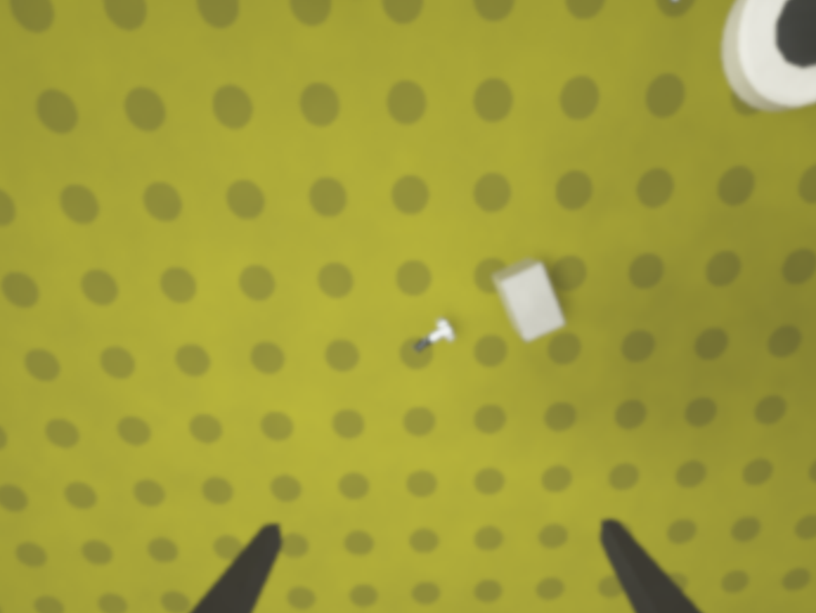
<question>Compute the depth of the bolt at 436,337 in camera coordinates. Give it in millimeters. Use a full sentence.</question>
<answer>The photo places the bolt at 436,337 at a depth of 354 millimeters.</answer>
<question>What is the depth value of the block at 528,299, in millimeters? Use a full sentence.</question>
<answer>The range from the camera to the block at 528,299 is 313 millimeters.</answer>
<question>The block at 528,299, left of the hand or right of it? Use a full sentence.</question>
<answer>Compared with the jaws, the block at 528,299 is off to the right.</answer>
